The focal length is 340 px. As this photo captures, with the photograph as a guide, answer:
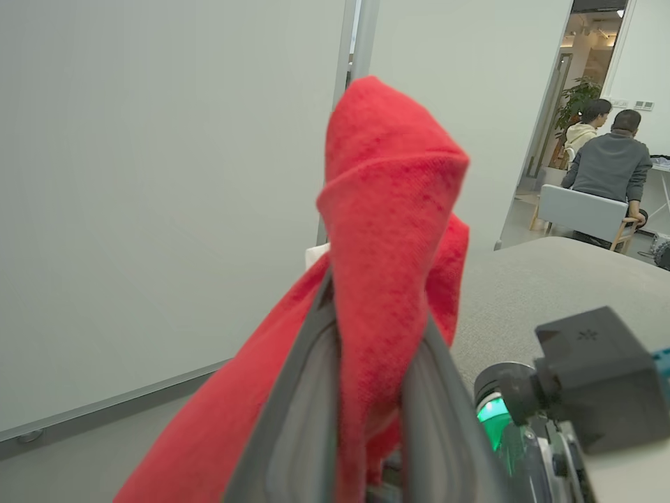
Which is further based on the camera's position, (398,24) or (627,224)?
(627,224)

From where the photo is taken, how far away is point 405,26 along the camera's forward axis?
2.449 feet

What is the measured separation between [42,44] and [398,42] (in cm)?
64.9

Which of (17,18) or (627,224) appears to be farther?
(627,224)

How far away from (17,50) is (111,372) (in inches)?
20.68

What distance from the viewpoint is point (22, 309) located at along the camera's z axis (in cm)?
52.8

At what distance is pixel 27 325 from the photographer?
0.539 metres

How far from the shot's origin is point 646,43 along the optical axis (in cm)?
290.5

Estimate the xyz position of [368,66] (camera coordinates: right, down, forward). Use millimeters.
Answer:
(75, -408, 735)

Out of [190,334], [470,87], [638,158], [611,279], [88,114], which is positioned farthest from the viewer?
[638,158]

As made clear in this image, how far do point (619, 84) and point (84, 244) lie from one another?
14.958ft

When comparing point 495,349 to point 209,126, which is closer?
point 495,349

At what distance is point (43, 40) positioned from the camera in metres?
0.424

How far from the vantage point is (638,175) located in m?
2.359

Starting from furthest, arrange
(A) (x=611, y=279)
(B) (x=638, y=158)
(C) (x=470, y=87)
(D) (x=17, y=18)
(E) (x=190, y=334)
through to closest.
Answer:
1. (B) (x=638, y=158)
2. (C) (x=470, y=87)
3. (A) (x=611, y=279)
4. (E) (x=190, y=334)
5. (D) (x=17, y=18)

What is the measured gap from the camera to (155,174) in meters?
0.572

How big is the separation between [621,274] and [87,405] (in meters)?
1.261

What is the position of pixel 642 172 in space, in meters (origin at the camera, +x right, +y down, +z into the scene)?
(2.321, -0.592, 2.340)

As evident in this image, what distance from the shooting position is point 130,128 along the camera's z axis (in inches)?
20.63

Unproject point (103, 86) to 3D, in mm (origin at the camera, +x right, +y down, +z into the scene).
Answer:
(-324, -232, 483)

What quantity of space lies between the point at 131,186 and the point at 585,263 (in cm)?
108.5

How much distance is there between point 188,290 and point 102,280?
0.145m

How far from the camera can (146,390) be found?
711 mm
